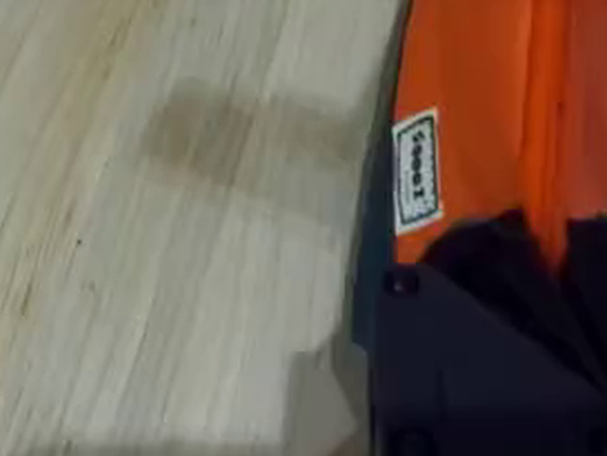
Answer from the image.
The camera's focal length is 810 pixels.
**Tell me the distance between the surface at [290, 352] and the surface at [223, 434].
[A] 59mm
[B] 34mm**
[B] 34mm

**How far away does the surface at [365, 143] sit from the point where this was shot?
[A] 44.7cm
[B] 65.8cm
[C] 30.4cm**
[C] 30.4cm

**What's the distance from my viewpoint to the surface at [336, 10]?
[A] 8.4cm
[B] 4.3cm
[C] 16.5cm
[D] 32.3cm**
[D] 32.3cm

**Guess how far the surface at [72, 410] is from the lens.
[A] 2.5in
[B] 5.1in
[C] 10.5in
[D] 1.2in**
[C] 10.5in

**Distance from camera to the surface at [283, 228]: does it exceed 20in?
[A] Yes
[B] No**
[B] No

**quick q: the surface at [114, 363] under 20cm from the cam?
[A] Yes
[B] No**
[B] No

